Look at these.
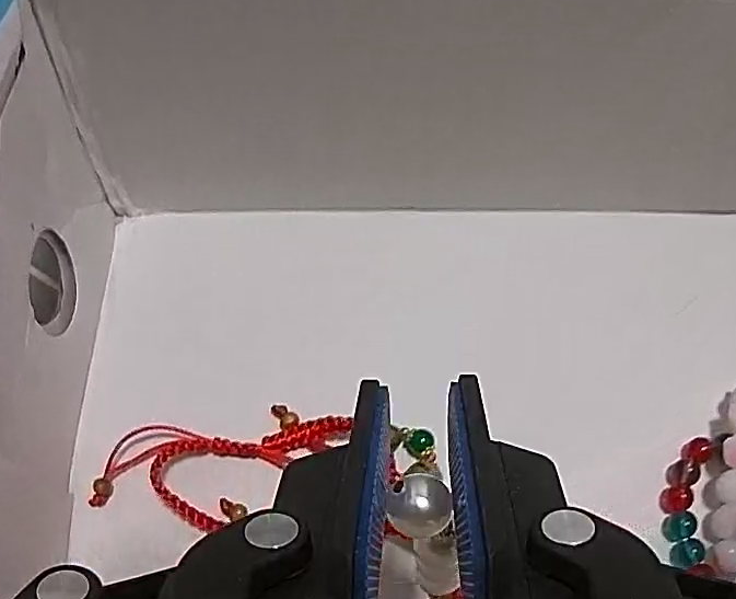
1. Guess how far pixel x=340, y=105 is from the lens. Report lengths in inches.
Roughly 8 inches
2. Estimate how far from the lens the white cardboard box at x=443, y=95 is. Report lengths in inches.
Roughly 8 inches
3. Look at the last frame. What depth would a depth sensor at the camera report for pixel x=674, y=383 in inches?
Roughly 9 inches
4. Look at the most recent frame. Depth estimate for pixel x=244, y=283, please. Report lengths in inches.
Roughly 10 inches
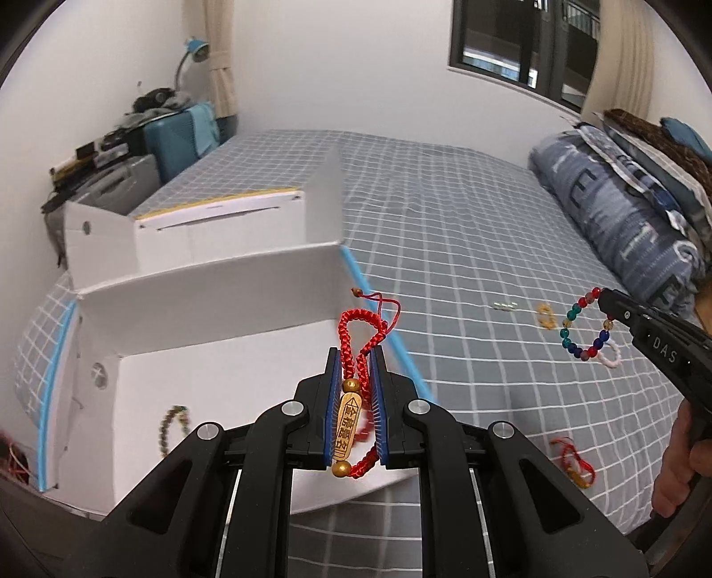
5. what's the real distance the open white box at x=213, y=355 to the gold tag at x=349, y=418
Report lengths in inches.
Roughly 11 inches
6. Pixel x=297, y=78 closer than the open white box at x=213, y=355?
No
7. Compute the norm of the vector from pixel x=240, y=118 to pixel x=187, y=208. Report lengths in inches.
Roughly 39 inches
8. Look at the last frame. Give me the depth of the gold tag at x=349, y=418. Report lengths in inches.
Roughly 4 inches
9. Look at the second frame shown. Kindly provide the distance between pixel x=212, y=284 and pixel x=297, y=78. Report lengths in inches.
Roughly 45 inches
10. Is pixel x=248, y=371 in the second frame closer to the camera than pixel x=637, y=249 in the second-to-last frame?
No
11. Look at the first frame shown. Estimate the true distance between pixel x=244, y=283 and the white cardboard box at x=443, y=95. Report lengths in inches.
Roughly 4 inches
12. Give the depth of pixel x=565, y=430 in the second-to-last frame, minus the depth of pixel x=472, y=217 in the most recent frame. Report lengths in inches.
-18 inches
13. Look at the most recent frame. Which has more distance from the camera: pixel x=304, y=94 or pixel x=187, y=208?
Pixel x=304, y=94
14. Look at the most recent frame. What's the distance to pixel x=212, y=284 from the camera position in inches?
Roughly 10 inches
